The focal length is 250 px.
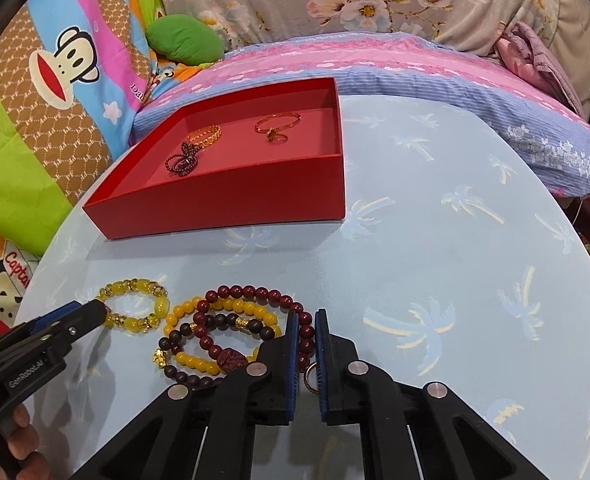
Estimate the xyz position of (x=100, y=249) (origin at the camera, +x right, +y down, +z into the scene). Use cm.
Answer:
(-20.6, 0.6, 21.2)

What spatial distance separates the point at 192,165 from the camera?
0.883 ft

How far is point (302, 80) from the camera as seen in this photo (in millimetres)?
299

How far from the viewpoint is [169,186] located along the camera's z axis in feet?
0.520

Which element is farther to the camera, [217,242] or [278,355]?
[217,242]

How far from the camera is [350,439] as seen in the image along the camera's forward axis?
0.282 feet

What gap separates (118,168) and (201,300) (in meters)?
0.203

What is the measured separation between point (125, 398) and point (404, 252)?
7.96 inches

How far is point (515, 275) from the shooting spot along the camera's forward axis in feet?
0.388

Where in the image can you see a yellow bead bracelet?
(136, 307)

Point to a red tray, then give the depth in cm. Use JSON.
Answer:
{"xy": [232, 202], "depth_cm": 16.7}

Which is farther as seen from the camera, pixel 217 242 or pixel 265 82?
pixel 265 82

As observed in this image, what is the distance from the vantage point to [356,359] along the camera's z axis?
82 mm

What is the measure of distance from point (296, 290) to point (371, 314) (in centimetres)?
4.5

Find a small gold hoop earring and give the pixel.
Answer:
[311,377]

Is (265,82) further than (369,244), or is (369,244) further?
(265,82)

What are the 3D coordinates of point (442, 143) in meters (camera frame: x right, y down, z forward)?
(0.157, -0.107, 0.228)

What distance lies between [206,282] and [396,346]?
122 mm

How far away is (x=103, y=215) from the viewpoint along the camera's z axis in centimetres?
18.7

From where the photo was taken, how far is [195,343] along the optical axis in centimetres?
13.2

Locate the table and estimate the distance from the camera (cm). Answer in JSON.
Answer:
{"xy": [450, 248], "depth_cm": 14.3}
